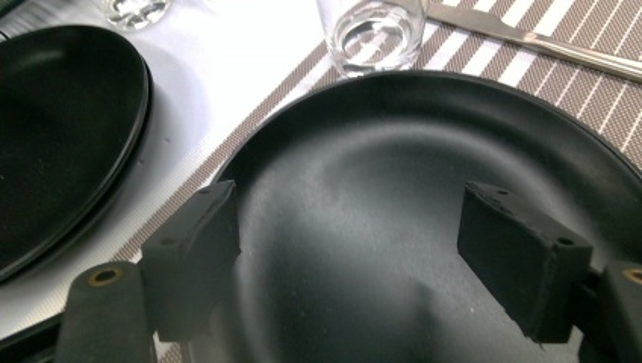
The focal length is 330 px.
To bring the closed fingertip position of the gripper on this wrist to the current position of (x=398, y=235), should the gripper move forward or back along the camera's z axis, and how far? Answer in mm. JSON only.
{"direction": "forward", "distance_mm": 55}

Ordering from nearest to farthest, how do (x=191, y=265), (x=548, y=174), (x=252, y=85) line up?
(x=191, y=265)
(x=548, y=174)
(x=252, y=85)

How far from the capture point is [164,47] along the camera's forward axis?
0.922 feet

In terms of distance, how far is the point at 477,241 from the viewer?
9.0 centimetres

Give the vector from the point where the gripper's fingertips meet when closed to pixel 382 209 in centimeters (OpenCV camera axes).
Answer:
(2.4, 0.9, 6.2)

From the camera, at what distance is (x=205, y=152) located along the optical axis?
0.725 feet

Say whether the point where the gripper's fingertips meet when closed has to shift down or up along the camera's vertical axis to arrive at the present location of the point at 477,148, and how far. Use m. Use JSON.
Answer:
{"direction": "up", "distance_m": 0.024}

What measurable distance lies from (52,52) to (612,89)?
393 mm

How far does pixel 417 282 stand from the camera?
0.155 m

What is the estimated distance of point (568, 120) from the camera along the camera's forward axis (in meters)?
0.159

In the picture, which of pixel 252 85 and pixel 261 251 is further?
pixel 252 85

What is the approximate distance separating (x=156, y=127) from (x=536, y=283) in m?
0.245

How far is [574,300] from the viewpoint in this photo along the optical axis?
6.6cm

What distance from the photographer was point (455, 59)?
22.1 centimetres

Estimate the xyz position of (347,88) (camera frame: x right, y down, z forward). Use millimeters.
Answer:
(16, -54, 193)

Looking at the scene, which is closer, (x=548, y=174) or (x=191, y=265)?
(x=191, y=265)

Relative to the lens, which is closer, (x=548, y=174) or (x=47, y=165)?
(x=548, y=174)

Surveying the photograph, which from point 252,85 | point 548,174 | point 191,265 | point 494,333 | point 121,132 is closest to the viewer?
point 191,265

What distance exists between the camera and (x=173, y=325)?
2.69 inches

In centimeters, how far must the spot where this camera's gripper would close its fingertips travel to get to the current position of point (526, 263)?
5.6

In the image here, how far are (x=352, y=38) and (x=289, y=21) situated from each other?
9.7 centimetres

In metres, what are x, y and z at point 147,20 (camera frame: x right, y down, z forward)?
(-0.158, -0.147, 0.299)

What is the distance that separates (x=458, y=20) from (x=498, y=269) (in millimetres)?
213

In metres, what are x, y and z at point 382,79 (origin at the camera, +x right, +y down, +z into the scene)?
(0.036, -0.059, 0.191)

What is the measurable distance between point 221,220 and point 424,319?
0.109 m

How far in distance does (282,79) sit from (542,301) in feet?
0.695

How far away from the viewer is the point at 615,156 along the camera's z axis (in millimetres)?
146
